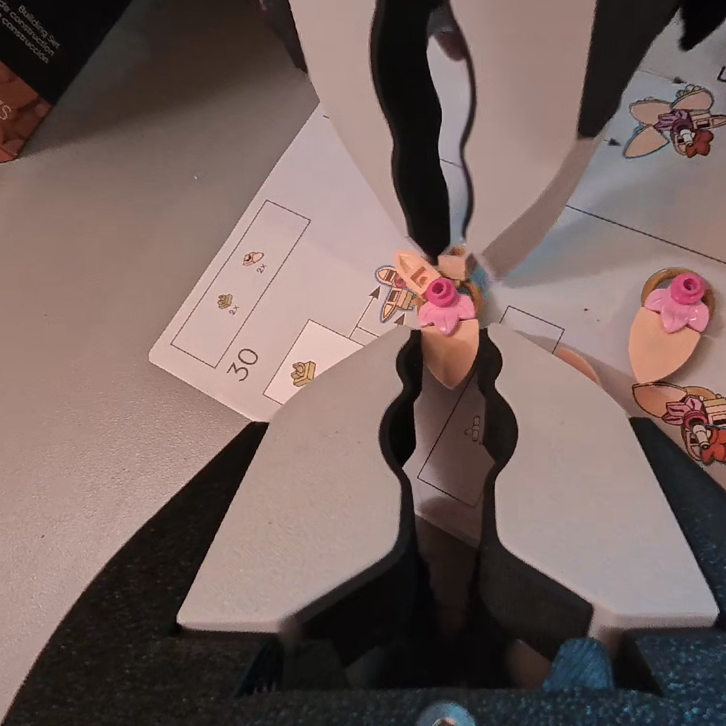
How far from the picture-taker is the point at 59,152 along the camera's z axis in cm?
21.1

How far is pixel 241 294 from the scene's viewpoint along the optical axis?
171 mm

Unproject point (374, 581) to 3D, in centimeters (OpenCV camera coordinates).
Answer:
(0.2, 2.9, 6.9)

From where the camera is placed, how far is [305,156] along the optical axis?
180 mm

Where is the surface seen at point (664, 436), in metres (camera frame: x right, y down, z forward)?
(0.052, 0.013, 0.082)

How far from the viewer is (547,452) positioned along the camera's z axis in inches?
3.27

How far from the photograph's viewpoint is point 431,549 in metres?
0.133

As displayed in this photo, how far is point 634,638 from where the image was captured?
5.7 centimetres

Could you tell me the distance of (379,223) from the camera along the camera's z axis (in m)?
0.165

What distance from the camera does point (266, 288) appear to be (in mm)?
169

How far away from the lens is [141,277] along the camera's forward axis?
184mm
